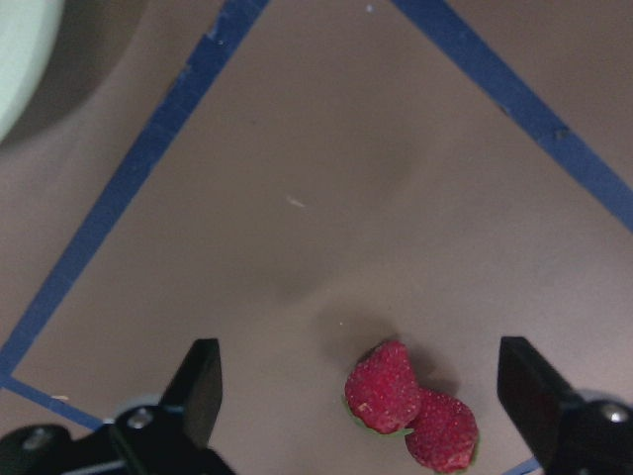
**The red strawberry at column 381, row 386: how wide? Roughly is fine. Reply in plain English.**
The estimated width of the red strawberry at column 381, row 386 is 29 mm.

